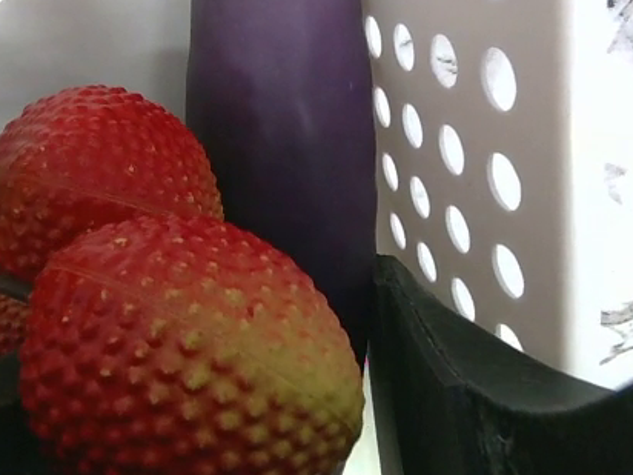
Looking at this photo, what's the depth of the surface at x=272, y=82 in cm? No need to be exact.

about 11cm

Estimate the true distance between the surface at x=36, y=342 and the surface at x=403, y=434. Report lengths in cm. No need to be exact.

about 6cm

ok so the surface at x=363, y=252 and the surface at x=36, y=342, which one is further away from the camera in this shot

the surface at x=363, y=252

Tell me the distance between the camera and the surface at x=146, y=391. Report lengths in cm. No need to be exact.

about 7cm

